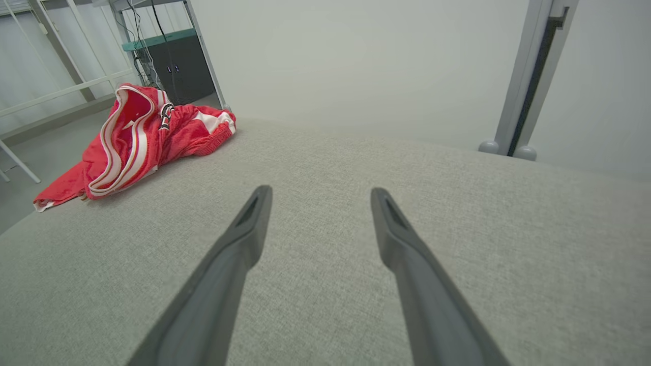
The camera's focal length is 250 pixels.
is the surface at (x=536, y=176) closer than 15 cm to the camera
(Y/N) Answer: N
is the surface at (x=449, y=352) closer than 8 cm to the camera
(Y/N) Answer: Y
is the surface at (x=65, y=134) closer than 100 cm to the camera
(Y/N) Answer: N
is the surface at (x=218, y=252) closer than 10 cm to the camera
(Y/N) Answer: Y
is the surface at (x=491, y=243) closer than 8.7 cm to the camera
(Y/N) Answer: N
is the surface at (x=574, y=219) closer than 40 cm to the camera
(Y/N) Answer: Y
